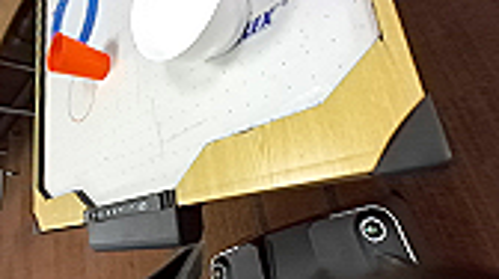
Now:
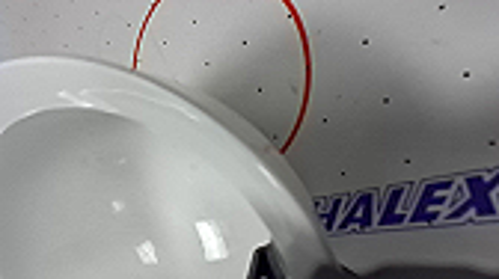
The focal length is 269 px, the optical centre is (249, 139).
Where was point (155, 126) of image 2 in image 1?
out of view
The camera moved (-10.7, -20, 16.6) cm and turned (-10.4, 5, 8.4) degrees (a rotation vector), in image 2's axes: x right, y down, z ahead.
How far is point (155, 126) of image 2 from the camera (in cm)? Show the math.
Match in image 1: out of view, so can't triangulate
Depth ≈ 7.5 cm
